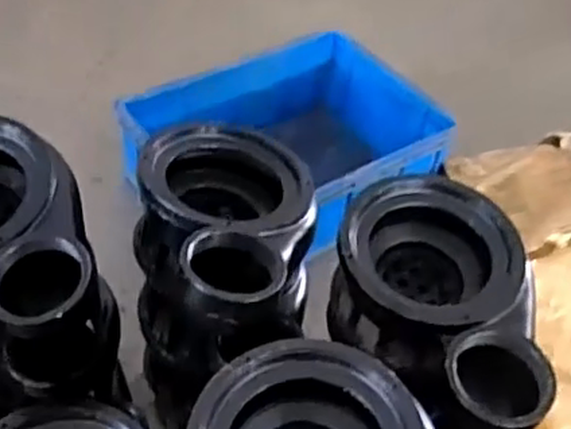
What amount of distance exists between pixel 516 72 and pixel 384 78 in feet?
2.829

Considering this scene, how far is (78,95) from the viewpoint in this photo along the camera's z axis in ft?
4.468

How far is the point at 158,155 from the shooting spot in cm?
60.0

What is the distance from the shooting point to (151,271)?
62.6 cm

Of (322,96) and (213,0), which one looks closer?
(322,96)

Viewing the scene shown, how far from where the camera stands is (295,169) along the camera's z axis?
2.080ft

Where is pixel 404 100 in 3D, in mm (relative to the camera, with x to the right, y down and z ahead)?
(169, -161, 1063)

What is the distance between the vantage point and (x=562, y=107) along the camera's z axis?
71.67 inches

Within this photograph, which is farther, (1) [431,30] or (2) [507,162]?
(1) [431,30]

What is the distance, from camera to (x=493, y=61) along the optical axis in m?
1.816

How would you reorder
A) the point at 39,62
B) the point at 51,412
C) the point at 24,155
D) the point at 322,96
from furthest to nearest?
the point at 39,62
the point at 322,96
the point at 24,155
the point at 51,412

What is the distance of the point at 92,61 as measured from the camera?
1.367 meters

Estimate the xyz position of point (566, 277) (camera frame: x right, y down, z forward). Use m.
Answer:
(0.335, 0.075, 0.897)

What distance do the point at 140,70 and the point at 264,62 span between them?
15.82 inches

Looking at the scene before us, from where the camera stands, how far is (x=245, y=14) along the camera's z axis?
5.193 ft

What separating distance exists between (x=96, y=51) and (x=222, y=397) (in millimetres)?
1036

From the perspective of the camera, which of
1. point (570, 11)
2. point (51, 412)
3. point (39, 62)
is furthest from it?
point (570, 11)

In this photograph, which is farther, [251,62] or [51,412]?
[251,62]

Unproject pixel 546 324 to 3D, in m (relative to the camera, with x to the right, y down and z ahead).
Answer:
(0.305, 0.129, 0.881)

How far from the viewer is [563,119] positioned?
1821mm

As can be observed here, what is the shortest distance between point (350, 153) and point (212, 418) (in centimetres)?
78.4

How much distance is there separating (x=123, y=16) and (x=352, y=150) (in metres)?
0.529

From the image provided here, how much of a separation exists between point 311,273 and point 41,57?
2.877 feet
